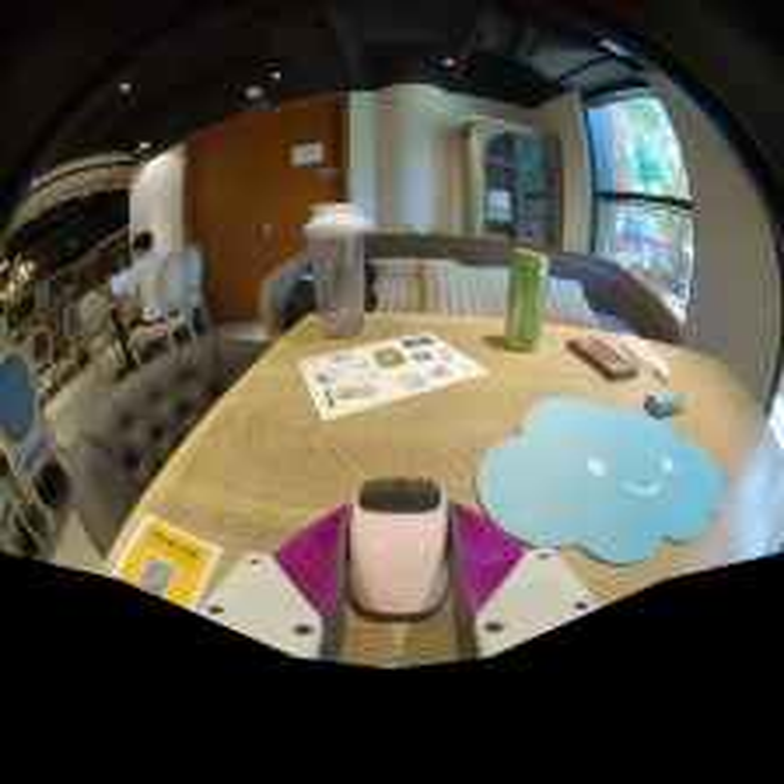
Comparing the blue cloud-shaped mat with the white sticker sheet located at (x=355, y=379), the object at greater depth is the white sticker sheet.
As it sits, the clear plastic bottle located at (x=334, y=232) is 20.7 centimeters tall.
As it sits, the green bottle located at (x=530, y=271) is 14.0 centimeters tall.
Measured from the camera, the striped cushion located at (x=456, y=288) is 117.4 centimeters away.
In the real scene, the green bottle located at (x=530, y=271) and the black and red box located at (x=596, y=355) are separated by 17.3 centimeters, point to point.
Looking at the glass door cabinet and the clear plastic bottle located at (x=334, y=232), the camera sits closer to the clear plastic bottle.
